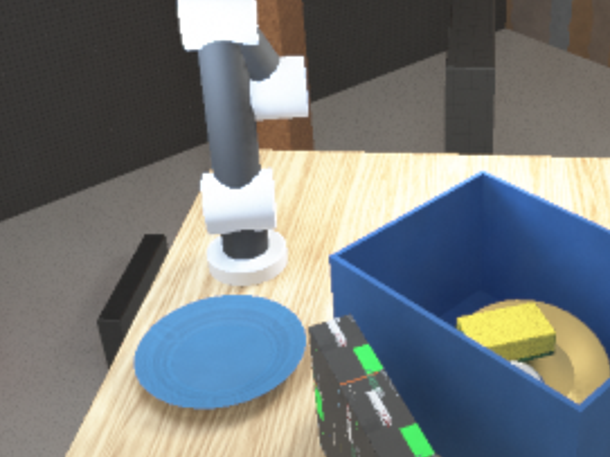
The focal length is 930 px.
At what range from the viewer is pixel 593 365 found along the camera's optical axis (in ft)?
3.984

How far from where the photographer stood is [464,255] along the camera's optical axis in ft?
4.603

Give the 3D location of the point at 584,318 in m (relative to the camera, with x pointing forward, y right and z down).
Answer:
(1.306, 0.401, 0.132)

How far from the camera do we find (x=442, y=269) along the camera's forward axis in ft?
4.520

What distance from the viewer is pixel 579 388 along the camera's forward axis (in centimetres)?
119.7

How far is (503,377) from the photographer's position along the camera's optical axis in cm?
102.4

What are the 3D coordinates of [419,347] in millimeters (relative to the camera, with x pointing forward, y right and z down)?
(1132, 140, 146)

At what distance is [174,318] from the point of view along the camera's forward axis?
1457 millimetres

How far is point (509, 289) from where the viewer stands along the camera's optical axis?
141.1 cm

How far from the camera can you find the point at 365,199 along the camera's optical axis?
5.657 ft

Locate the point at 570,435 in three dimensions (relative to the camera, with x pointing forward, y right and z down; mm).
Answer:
(972, 282, 222)

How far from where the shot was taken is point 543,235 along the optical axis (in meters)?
1.301
